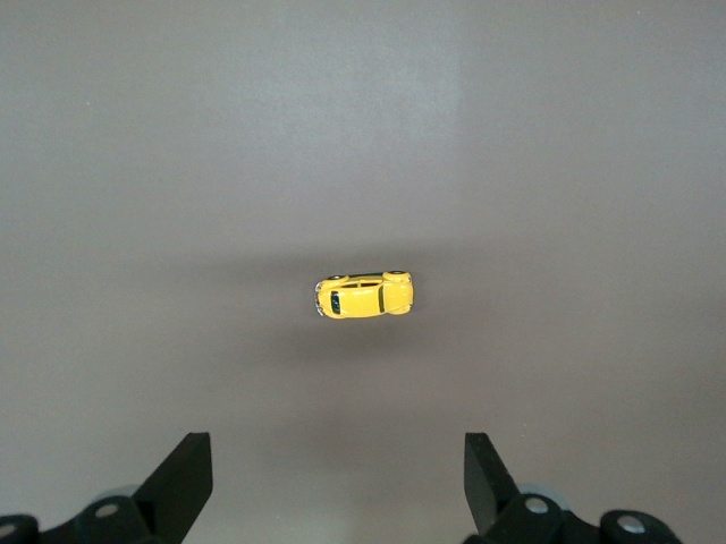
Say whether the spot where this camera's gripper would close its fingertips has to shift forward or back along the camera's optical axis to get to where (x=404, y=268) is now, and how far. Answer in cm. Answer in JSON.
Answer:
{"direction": "forward", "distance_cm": 33.8}

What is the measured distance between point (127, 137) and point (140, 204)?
2.74 inches

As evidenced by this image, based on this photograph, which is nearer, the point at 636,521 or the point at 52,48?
the point at 636,521

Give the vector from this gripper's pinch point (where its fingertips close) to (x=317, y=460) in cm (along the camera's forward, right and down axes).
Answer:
(38.9, -5.2, 17.0)

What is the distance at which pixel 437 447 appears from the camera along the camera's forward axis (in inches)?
21.88

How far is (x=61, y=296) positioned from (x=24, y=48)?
0.256 meters

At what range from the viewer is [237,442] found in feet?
1.784

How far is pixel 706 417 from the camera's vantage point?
562 millimetres

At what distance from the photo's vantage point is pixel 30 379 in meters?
0.514

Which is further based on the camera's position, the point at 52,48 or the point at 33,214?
the point at 33,214

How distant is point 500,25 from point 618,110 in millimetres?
157

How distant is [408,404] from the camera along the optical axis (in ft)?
1.772

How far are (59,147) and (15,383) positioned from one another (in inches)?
11.15

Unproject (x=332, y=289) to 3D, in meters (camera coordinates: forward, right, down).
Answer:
(0.476, -0.036, 0.014)

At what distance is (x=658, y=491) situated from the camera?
0.586 m

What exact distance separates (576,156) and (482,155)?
4.13 inches

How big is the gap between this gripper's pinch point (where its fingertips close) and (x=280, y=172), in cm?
36.3

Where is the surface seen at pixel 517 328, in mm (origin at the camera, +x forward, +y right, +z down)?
(523, 180, 61)

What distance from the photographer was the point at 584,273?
51.1 centimetres

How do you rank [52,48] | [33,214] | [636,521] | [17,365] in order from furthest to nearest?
[17,365] → [33,214] → [52,48] → [636,521]

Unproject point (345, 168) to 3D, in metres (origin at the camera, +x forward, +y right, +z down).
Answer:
(0.473, -0.023, -0.117)

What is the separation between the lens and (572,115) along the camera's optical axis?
1.540 feet

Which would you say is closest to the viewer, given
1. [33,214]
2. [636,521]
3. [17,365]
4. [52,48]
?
[636,521]

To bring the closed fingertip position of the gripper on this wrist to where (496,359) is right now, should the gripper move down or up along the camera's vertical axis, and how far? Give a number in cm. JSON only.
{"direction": "down", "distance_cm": 3.8}

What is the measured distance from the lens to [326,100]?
456mm

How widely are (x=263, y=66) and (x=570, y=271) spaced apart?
15.96 inches
